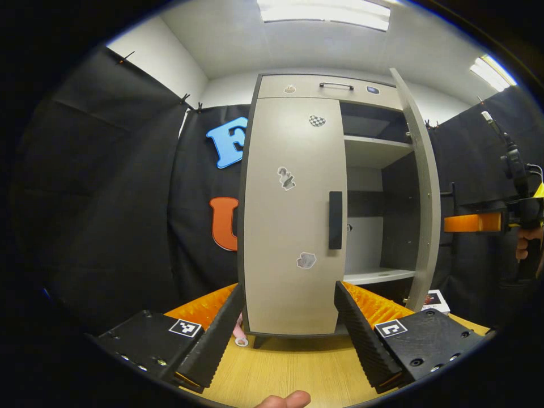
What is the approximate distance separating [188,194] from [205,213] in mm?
148

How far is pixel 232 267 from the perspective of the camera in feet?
2.788

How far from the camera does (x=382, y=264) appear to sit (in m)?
0.606

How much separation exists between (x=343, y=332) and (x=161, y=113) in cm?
128.9

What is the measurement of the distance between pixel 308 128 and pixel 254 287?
18.70 inches

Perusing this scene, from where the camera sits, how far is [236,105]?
0.962 meters

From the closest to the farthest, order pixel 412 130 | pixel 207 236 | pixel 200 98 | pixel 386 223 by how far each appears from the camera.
pixel 412 130
pixel 386 223
pixel 207 236
pixel 200 98

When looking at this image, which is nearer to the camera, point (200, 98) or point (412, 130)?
point (412, 130)

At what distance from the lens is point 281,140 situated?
426 millimetres

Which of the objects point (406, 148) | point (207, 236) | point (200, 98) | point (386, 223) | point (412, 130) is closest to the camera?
point (412, 130)

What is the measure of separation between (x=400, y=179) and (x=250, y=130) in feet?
1.697

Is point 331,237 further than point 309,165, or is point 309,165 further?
point 309,165

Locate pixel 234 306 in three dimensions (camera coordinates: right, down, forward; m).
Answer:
(-0.032, 0.089, 0.118)

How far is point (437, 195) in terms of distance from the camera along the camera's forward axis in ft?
0.966

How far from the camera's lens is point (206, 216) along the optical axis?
87.5cm

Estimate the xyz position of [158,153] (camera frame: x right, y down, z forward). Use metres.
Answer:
(-0.577, -0.283, 0.753)

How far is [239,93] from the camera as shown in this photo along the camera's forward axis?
137.1cm

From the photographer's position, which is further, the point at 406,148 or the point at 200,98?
the point at 200,98

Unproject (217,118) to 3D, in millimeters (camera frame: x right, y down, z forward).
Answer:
(-344, -585, 955)

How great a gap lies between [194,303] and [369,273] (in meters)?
0.564

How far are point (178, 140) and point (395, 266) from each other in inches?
50.46

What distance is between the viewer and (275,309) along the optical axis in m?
0.393

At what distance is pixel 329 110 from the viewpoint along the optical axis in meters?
0.424
